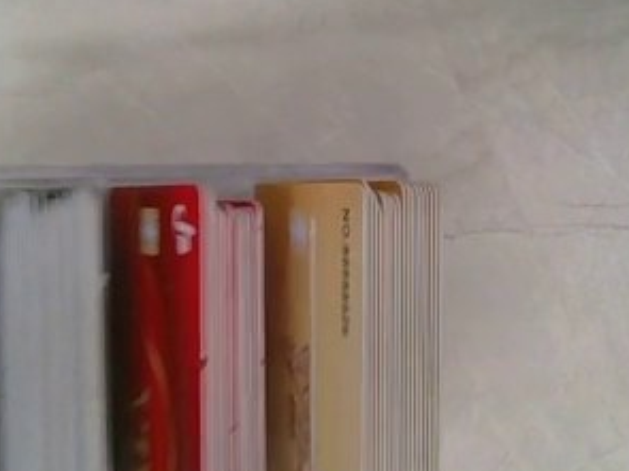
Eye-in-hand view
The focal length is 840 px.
### In this picture, how far from the camera is pixel column 380, row 169? (Unit: m) Tell me briefly.
Pixel column 380, row 169 sits about 0.239 m away.

### i need the depth for pixel column 363, row 437
(Unit: m) Tell me briefly.
Around 0.162 m.

### Distance of pixel column 122, row 160 from the lens? (Unit: m) Tell me briefly.
0.235 m or so.

### Camera-to-pixel column 158, row 79 range? (Unit: m) Tell me briefly.
Its depth is about 0.235 m.

### Work out how far pixel column 508, row 195 is from the camera's viewpoint. (Unit: m) Tell me briefly.
About 0.241 m from the camera.

